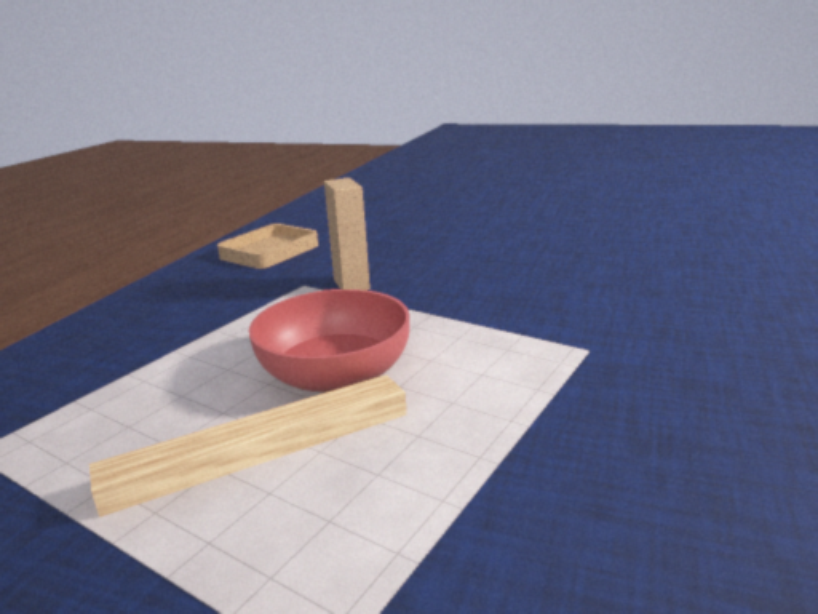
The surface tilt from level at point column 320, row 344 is 1 degree.
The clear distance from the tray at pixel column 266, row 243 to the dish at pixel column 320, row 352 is 19.0 cm.
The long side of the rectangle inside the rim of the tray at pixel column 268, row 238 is 9.0 cm.
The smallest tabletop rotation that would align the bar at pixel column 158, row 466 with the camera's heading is 64 degrees.
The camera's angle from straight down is 66 degrees.
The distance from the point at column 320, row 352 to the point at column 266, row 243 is 30.9 cm.
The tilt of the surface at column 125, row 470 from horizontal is 0 degrees.
